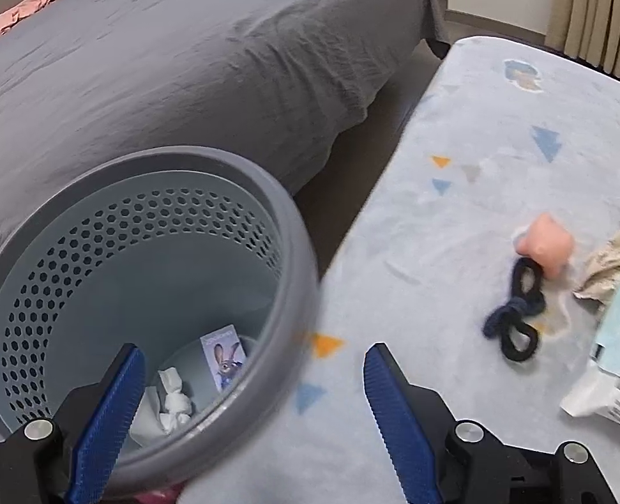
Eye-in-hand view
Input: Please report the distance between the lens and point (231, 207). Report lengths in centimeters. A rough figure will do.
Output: 31 centimeters
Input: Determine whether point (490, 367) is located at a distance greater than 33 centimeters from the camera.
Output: No
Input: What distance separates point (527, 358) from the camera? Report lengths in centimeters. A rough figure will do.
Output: 18 centimeters
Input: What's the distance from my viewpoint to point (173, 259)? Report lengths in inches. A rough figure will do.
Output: 15 inches
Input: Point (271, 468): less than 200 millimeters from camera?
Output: Yes
